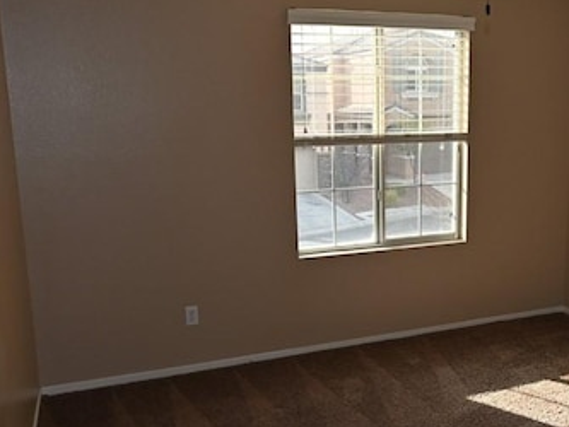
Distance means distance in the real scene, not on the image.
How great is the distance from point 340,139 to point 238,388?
5.35 feet

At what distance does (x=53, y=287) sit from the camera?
150 inches

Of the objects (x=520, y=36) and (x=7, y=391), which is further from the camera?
(x=520, y=36)

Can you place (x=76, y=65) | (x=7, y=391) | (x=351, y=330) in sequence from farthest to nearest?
(x=351, y=330)
(x=76, y=65)
(x=7, y=391)

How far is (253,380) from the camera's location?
3.89 m

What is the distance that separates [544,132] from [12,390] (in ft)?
11.9

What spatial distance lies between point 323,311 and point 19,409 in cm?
188

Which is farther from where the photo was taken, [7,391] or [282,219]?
[282,219]

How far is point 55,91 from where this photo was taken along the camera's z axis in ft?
12.0

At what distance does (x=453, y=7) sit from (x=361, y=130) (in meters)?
1.01

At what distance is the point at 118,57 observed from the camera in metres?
3.69

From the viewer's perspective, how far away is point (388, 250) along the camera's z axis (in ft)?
14.1

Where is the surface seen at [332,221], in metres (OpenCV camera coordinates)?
(0.32, 0.05, 4.25)

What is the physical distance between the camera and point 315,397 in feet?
11.8

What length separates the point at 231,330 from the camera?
410 centimetres

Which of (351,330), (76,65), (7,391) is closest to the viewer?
(7,391)

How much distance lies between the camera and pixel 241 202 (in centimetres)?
397

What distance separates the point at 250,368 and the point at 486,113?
2.30m

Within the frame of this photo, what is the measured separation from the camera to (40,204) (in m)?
3.72

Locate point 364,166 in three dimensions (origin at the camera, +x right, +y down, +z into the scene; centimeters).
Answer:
(53, -31, 422)

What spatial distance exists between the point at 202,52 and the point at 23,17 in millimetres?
896

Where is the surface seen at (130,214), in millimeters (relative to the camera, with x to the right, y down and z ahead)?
(-853, 7, 3844)
